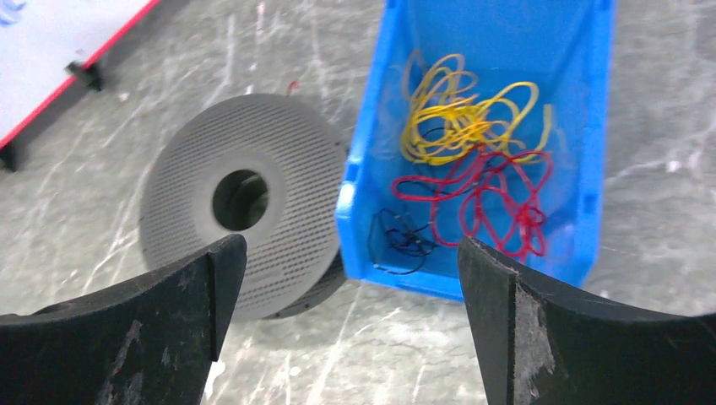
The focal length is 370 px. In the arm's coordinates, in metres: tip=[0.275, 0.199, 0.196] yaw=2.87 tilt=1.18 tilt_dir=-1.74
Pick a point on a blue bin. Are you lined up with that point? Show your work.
Blue bin: at (355, 169)
Going straight down, the gripper lands at: (399, 276)
Offset right in the image ≈ -0.019 m
Offset up in the image ≈ 0.065 m
Image right, in the arm's axes = (cos(yaw), sin(yaw)) = (cos(2.87), sin(2.87)) = (-0.963, 0.268)
Image up, in the arm's axes = (-sin(yaw), cos(yaw)) = (-0.268, -0.963)
Move = offset right × image right + offset up × image up = -0.019 × (-0.963, 0.268) + 0.065 × (-0.268, -0.963) = (0.001, -0.068) m
Goal = tip + move = (0.275, 0.199) + (0.001, -0.068) = (0.276, 0.131) m
Distance to move = √(0.001² + (-0.068)²) = 0.068 m
Lined up (within 0.02 m)? 0.068 ≥ 0.02, so no
